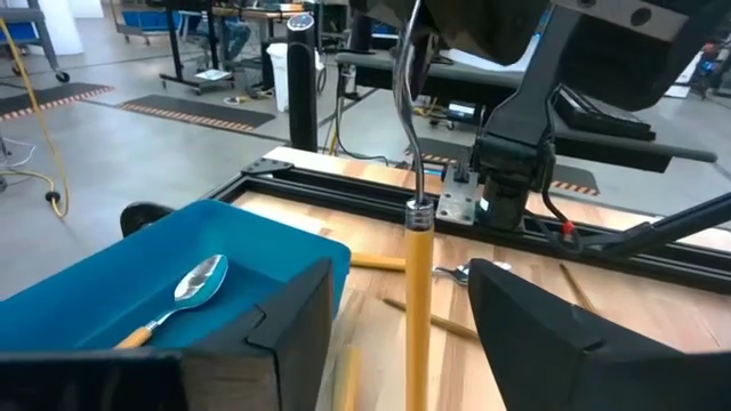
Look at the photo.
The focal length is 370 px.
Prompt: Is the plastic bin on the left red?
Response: No, it's blue

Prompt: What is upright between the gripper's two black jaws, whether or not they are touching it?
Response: A metal utensil with a yellow-orange handle

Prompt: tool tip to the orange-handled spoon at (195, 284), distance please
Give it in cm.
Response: 29.8 cm

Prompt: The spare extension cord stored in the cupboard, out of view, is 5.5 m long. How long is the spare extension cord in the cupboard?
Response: 5.5 m

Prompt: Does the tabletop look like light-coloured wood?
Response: Yes, it does

